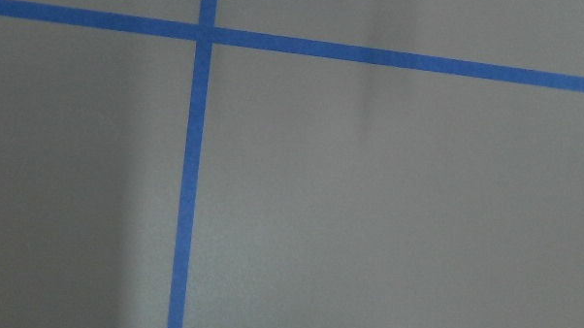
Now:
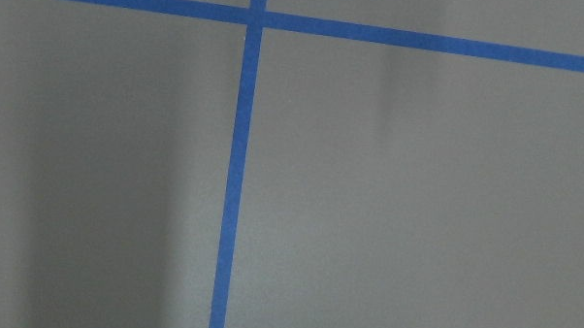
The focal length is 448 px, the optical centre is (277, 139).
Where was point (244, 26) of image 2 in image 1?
[194, 42]
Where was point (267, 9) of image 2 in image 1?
[216, 25]
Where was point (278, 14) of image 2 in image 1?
[227, 29]
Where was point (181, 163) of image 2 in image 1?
[133, 180]
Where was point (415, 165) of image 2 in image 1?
[365, 175]
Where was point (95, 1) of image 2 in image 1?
[38, 18]
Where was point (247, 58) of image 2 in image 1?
[197, 74]
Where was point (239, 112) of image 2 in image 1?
[190, 127]
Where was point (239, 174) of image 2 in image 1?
[192, 189]
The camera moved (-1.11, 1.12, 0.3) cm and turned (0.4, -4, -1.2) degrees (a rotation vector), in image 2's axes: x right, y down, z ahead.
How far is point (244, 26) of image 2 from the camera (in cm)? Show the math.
Same point in image 1: (194, 42)
Lens distortion: small
Corrected for the turn = (194, 42) rotated by (-0.4, 4, 1.2) degrees = (228, 45)
Parallax in y = 45 - 26 = 19 px
Pixels from centre = 45 - 139 = -94 px
Depth = (focal length · move down - pixels from centre · move ahead) / parallax = (448 · 1.12 - (-94) · 0.3) / 19 = (501.76 - (-28.2)) / 19 = 529.96 / 19 = 27.9 cm
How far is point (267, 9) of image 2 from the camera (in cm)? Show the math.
Same point in image 1: (216, 25)
Lens distortion: small
Corrected for the turn = (216, 25) rotated by (-0.4, 4, 1.2) degrees = (250, 28)
Parallax in y = 28 - 9 = 19 px
Pixels from centre = 28 - 139 = -111 px
Depth = (focal length · move down - pixels from centre · move ahead) / parallax = (448 · 1.12 - (-111) · 0.3) / 19 = (501.76 - (-33.3)) / 19 = 535.06 / 19 = 28.2 cm
